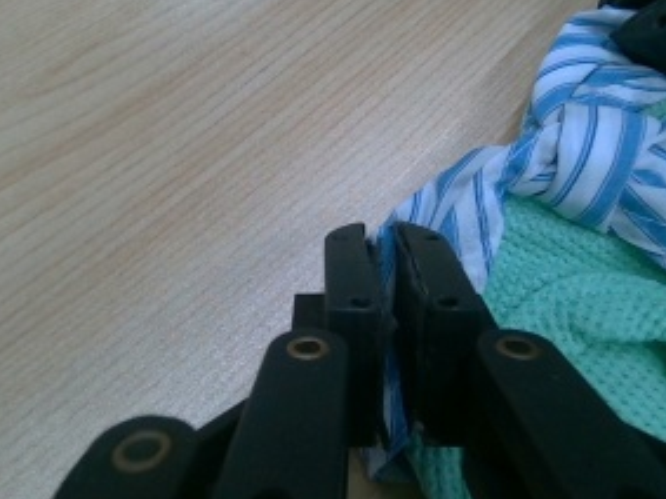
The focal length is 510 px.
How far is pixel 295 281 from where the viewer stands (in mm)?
112

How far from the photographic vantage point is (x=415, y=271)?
0.080 m

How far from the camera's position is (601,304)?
0.089 m

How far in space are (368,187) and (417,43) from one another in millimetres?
45

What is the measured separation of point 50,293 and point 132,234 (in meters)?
0.021

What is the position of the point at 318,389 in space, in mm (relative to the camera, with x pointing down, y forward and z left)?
(17, 63, 2)

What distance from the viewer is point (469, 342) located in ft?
0.236

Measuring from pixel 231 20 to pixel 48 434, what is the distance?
4.23 inches

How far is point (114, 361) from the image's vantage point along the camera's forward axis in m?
0.105

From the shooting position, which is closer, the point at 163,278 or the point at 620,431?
the point at 620,431

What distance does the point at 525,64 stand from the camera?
0.136 meters

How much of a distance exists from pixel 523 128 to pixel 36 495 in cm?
13.2

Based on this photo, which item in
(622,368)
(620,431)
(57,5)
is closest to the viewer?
(620,431)

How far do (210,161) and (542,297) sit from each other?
7.8cm

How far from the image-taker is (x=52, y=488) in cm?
9.7

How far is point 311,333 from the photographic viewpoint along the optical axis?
74 millimetres

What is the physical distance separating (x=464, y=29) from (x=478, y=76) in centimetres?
1.6

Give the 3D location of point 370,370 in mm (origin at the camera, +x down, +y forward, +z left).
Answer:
(18, 76, -6)

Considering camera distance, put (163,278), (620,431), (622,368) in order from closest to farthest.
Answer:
(620,431), (622,368), (163,278)

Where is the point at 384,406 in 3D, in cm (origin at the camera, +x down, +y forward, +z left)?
(2.5, 8.2, -0.8)

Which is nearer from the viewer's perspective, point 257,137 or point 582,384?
point 582,384

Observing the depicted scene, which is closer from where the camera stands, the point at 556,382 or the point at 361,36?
the point at 556,382

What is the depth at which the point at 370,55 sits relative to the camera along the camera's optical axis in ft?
0.438
